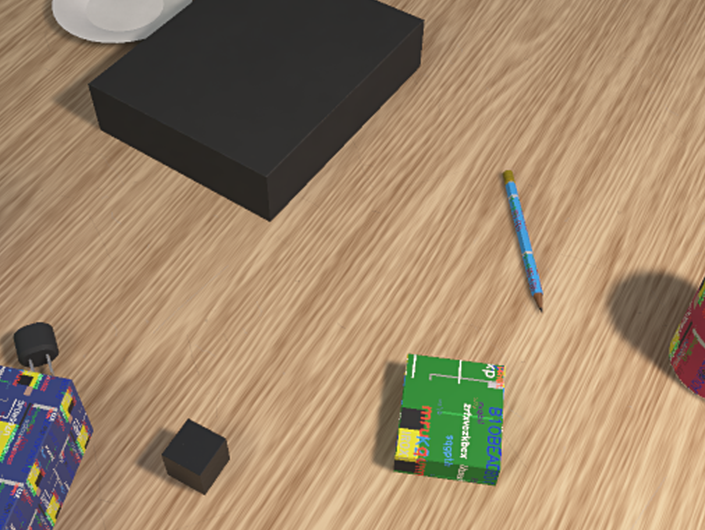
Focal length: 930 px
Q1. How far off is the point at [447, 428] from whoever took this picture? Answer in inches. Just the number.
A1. 24.9

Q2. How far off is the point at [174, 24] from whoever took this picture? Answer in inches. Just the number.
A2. 33.3

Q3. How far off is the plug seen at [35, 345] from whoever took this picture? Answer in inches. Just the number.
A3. 26.4

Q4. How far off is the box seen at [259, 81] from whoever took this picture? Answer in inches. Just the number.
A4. 31.5

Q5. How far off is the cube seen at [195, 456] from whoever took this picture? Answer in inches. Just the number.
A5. 24.0

